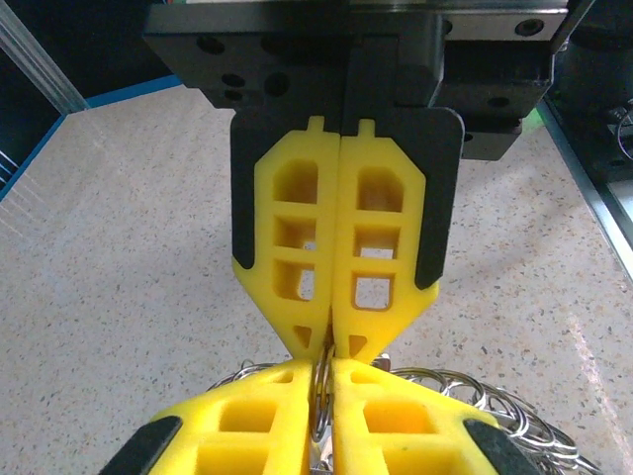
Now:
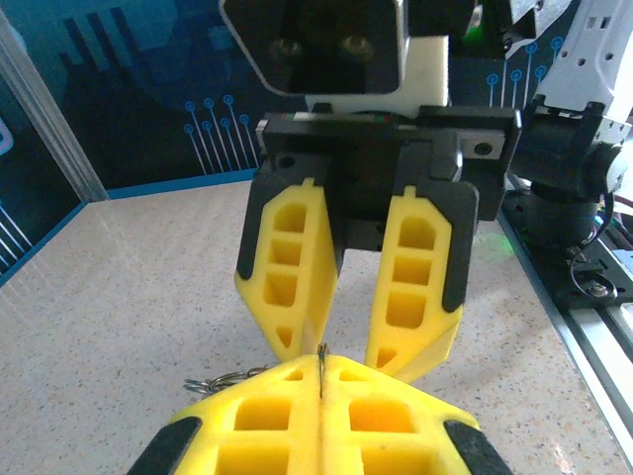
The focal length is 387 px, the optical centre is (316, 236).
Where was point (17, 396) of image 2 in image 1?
[25, 316]
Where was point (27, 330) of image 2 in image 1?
[24, 252]
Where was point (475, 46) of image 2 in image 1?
out of view
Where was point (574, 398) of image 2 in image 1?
[607, 280]
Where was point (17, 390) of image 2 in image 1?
[24, 310]
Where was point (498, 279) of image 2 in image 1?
[524, 155]
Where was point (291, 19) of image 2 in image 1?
moved
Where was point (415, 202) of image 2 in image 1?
moved
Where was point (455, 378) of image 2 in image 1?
[472, 268]
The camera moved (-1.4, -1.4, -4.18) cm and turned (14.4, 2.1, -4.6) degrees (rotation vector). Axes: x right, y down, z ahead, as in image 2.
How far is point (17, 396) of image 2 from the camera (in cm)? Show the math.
Same point in image 1: (25, 316)
Lens distortion: small
Without the rotation = (25, 316) rotated by (-14.4, -2.1, 4.6) degrees = (-34, 401)
Shift in x = -34 - 17 = -51 px
Pixels from centre = -34 - 316 = -350 px
Depth = (focal length * move right - pixels from centre * move ahead) / shift = (387 * (-1.4) - (-350) * (-4.18)) / (-51) = (-541.8 - 1463) / (-51) = -2004.8 / (-51) = 39.3 cm
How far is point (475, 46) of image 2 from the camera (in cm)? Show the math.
Same point in image 1: out of view, so can't triangulate
Depth by eye: about 20.0 cm
